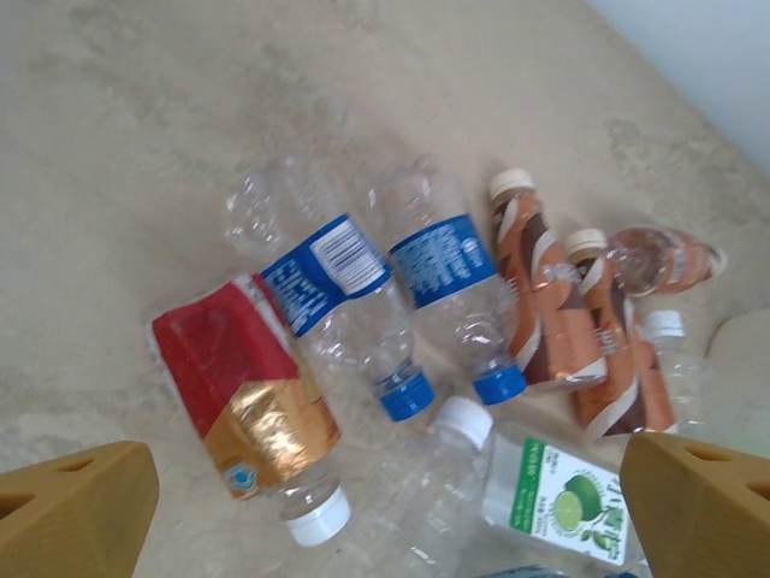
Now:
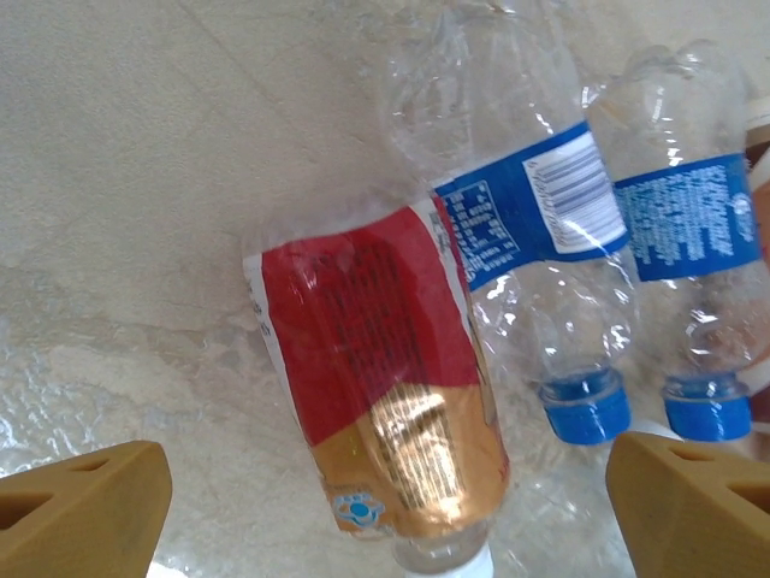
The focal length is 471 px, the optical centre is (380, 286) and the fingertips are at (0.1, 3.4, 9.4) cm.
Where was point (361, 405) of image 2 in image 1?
[222, 400]
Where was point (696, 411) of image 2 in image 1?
[488, 383]
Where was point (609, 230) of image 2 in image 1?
[372, 274]
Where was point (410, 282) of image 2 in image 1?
[239, 321]
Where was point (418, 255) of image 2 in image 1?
[240, 306]
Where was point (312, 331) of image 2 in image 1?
[186, 360]
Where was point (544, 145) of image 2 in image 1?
[319, 232]
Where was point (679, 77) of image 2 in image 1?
[417, 176]
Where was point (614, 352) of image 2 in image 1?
[404, 350]
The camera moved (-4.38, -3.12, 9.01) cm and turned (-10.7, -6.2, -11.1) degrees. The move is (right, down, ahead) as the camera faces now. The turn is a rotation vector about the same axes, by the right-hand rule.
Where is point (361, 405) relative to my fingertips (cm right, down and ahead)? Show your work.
Match in image 1: (222, 400)
Lens distortion: small
With the camera's turn undone = (222, 400) rotated by (10.7, 6.2, 11.1) degrees = (270, 282)
Shift in y = 282 - 405 = -123 px
Pixels from centre = 282 - 286 = -4 px
Depth = (focal length × move down - pixels from centre × move ahead) / shift = (471 × (-3.12) - (-4) × 9.01) / (-123) = (-1469.52 - (-36.04)) / (-123) = -1433.48 / (-123) = 11.7 cm
Right of the camera = (x - centre x) × depth / focal length = (361 - 380) × 11.7 / 471 = -0.5 cm
Down from the camera = (y - centre y) × depth / focal length = (405 - 286) × 11.7 / 471 = 3.0 cm
From the fingertips = (right, down, depth) - fingertips = (-0.5, 3.0, 11.7) - (0.1, 3.4, 9.4) = (-0.6, -0.4, 2.3) cm
Between the fingers? no
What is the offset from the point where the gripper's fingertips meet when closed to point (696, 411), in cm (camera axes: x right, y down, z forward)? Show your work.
Match in image 1: (488, 383)
Lens distortion: small
With the camera's turn undone = (488, 383) rotated by (10.7, 6.2, 11.1) degrees = (527, 320)
Shift in x = 527 - 696 = -169 px
Pixels from centre = 527 - 380 = 147 px
Depth = (focal length × move right - pixels from centre × move ahead) / shift = (471 × (-4.38) - 147 × 9.01) / (-169) = (-2062.98 - 1324.47) / (-169) = -3387.45 / (-169) = 20.0 cm
Right of the camera ≈ 13.6 cm
Down from the camera ≈ 5.4 cm
From the fingertips = (right, down, depth) - fingertips = (13.6, 5.4, 20.0) - (0.1, 3.4, 9.4) = (13.5, 2.0, 10.6) cm
Between the fingers? no
